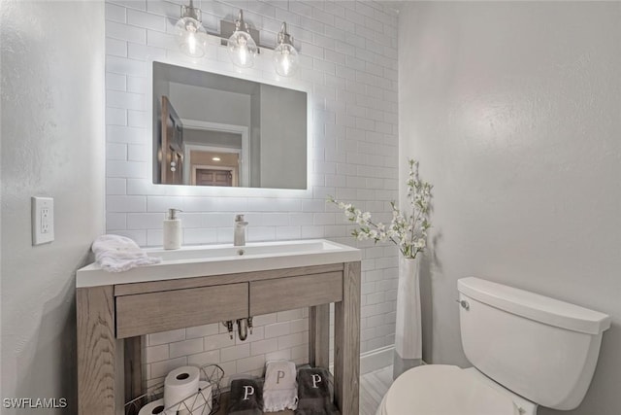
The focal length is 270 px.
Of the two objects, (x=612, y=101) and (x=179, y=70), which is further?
(x=179, y=70)

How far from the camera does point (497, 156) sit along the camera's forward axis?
131 cm

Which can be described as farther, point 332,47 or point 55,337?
point 332,47

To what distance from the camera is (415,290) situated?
5.32ft

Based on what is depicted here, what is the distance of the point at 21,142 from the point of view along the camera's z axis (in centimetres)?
58

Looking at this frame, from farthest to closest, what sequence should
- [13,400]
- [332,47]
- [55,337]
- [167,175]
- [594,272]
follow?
[332,47]
[167,175]
[594,272]
[55,337]
[13,400]

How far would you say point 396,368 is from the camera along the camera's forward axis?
1675 mm

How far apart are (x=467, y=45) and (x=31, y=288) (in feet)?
6.70

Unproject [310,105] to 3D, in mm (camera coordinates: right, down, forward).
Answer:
(3, -642, 1678)

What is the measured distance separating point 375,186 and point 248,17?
1291 millimetres

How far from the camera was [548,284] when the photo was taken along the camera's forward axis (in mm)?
1110

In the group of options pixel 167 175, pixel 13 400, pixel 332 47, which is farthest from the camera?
pixel 332 47

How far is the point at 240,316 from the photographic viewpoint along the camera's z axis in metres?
1.05

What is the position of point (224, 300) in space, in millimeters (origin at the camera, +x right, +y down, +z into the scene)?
(-332, 360, 1030)

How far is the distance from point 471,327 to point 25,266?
61.7 inches

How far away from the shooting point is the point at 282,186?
1.61m

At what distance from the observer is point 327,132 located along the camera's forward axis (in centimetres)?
172

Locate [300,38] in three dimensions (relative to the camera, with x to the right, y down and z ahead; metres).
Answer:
(-0.06, -1.05, 1.65)

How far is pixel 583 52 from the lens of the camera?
3.32 feet

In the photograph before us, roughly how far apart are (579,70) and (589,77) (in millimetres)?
48

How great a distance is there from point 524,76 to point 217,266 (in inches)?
61.6

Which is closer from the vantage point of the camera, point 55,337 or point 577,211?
point 55,337

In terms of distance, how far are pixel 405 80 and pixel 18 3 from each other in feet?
6.31
